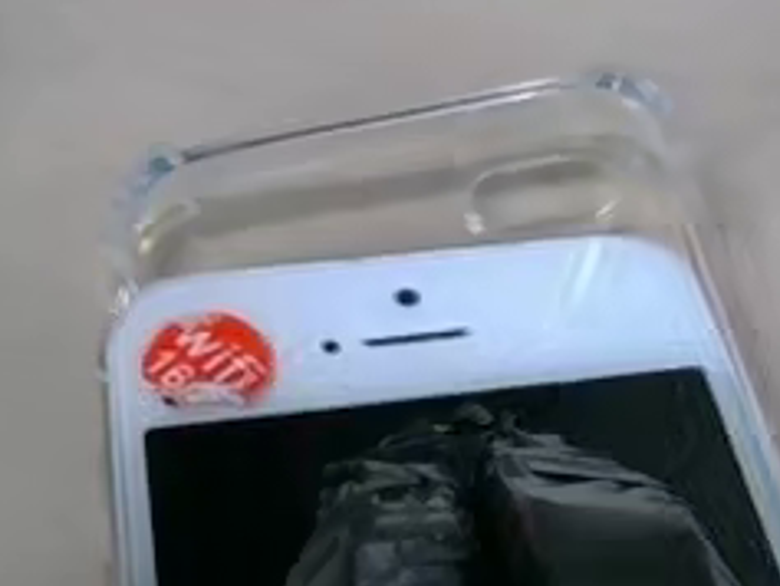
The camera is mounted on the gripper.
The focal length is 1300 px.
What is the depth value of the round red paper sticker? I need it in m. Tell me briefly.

Looks like 0.119 m.

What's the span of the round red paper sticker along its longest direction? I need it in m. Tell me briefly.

around 0.012 m

